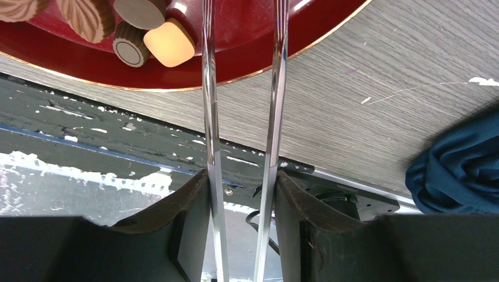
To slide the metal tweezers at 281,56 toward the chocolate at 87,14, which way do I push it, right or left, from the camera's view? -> left
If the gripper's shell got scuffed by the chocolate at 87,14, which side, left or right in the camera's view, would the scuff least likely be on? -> right
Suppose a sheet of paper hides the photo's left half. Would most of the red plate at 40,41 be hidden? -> yes
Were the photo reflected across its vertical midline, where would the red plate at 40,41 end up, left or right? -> right
